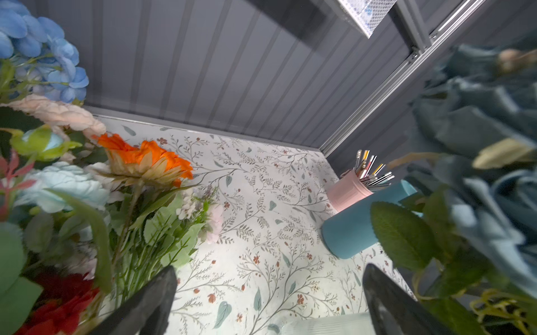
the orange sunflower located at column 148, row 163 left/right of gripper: left
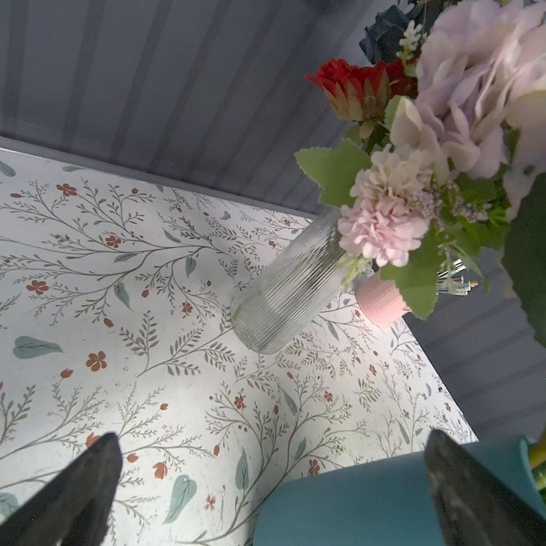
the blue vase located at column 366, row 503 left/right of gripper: right
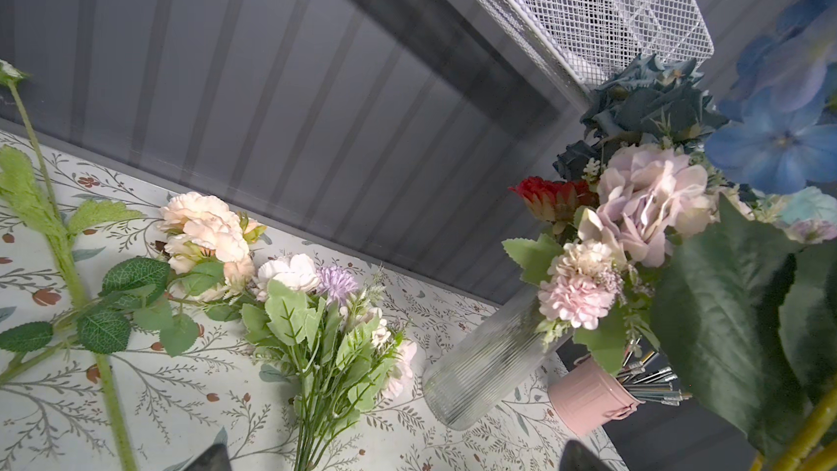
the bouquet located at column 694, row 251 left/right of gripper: right
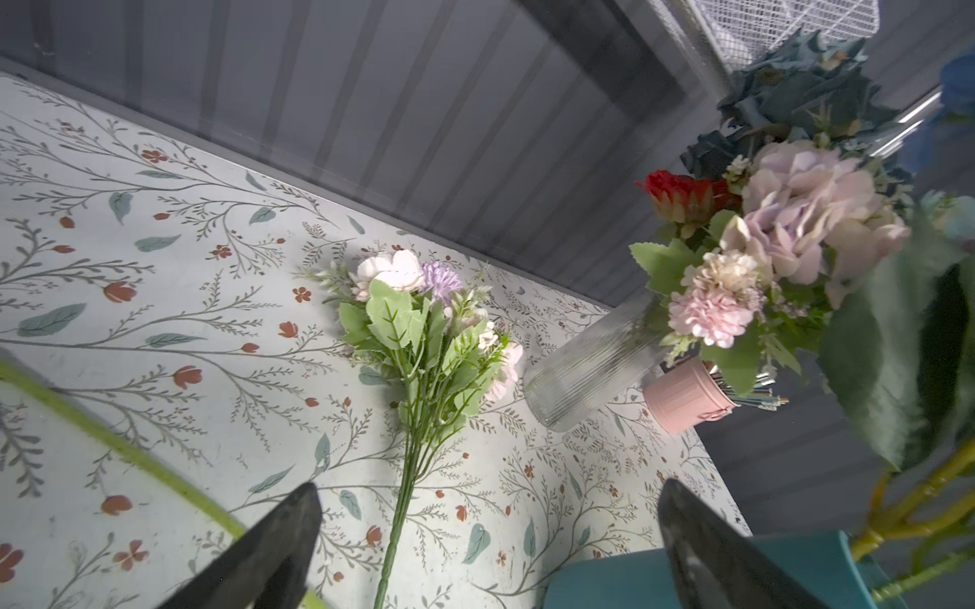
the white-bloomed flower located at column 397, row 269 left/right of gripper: left
